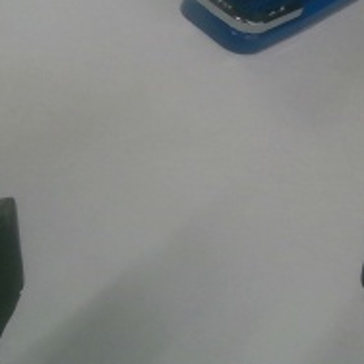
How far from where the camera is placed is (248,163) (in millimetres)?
192

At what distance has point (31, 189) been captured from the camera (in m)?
0.163

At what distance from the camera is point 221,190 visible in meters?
0.179

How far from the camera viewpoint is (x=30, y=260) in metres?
0.145

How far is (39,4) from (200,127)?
0.122 meters

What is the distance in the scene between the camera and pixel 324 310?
15.5 centimetres

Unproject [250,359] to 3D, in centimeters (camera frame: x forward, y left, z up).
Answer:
(14.0, -2.3, -5.9)

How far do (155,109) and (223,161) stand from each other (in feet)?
0.138

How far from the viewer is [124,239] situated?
0.517 ft

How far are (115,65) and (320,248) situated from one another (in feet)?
0.435

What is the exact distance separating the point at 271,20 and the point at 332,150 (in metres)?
0.082

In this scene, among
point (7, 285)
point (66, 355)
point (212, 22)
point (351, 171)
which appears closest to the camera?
point (7, 285)

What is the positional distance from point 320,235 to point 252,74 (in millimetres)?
98

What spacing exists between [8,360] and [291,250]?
109mm

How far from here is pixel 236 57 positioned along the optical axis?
0.237 m

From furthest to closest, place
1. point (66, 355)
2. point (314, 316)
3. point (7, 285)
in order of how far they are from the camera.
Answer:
1. point (314, 316)
2. point (66, 355)
3. point (7, 285)

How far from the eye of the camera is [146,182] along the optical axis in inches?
6.89

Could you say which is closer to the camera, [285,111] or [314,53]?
[285,111]

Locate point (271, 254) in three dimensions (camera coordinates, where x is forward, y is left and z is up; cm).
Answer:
(16.5, -3.5, -2.8)

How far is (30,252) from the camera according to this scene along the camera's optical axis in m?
0.147

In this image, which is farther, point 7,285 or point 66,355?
point 66,355

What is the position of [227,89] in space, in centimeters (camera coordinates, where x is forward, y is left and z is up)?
(21.9, -2.3, 4.7)

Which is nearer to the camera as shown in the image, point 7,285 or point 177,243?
point 7,285
